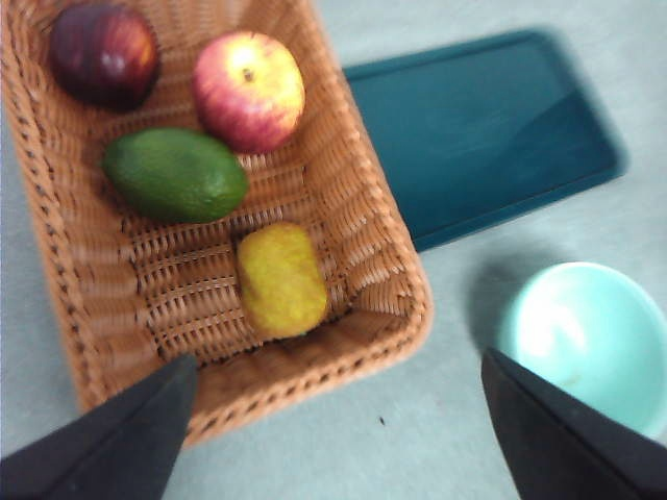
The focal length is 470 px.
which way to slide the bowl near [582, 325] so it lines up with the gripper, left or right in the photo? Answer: left
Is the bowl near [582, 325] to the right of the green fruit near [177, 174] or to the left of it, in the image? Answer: right
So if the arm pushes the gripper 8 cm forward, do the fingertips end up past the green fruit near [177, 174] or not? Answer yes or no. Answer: No
